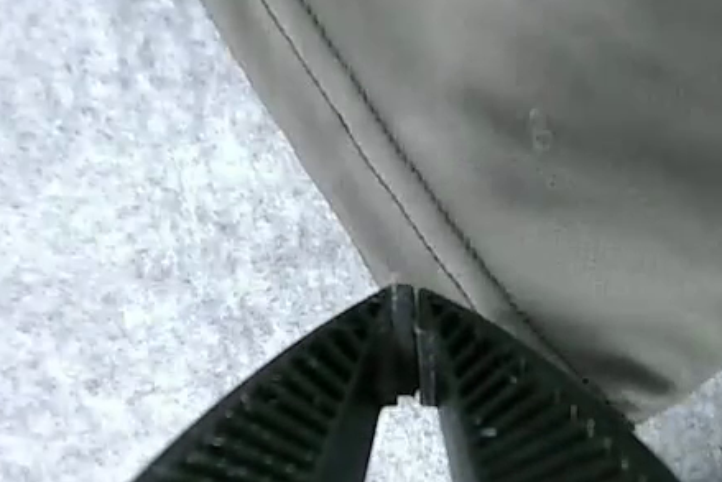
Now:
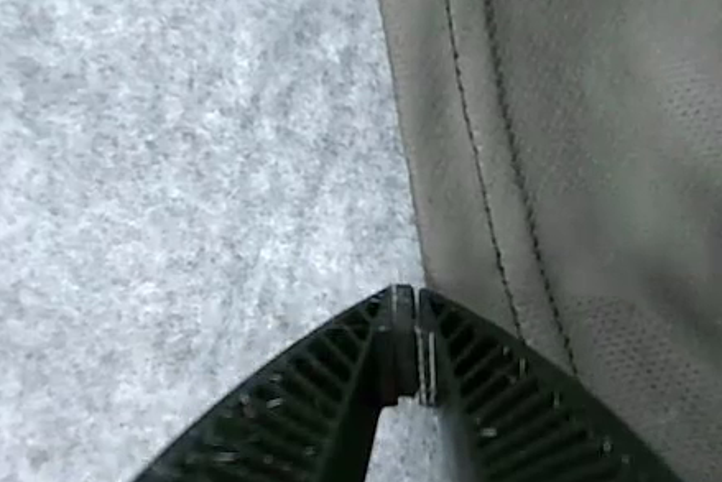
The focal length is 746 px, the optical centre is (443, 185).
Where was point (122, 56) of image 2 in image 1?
[6, 65]
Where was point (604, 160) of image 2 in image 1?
[411, 7]
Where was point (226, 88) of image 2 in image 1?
[96, 60]
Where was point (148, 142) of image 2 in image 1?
[59, 127]
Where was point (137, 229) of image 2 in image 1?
[83, 196]
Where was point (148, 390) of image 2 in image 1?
[149, 310]
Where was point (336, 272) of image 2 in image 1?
[245, 172]
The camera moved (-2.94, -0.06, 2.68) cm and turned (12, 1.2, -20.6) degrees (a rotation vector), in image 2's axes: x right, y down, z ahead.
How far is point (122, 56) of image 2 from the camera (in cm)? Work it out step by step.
Same point in image 1: (6, 65)
Lens distortion: small
Corrected for the turn = (6, 65) rotated by (-12, -1.2, 20.6) degrees = (41, 73)
Disparity in x = 41 - 122 = -81 px
Pixels from centre = 41 - 443 = -402 px
Depth = (focal length × move right - pixels from centre × move ahead) / disparity = (746 × (-2.94) - (-402) × 2.68) / (-81) = (-2193.24 - (-1077.36)) / (-81) = -1115.88 / (-81) = 13.8 cm
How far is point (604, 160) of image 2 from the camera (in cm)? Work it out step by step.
Same point in image 1: (411, 7)
Lens distortion: small
Corrected for the turn = (411, 7) rotated by (-12, -1.2, 20.6) degrees = (432, 161)
Disparity in x = 432 - 604 = -172 px
Pixels from centre = 432 - 443 = -11 px
Depth = (focal length × move right - pixels from centre × move ahead) / disparity = (746 × (-2.94) - (-11) × 2.68) / (-172) = (-2193.24 - (-29.48)) / (-172) = -2163.76 / (-172) = 12.6 cm
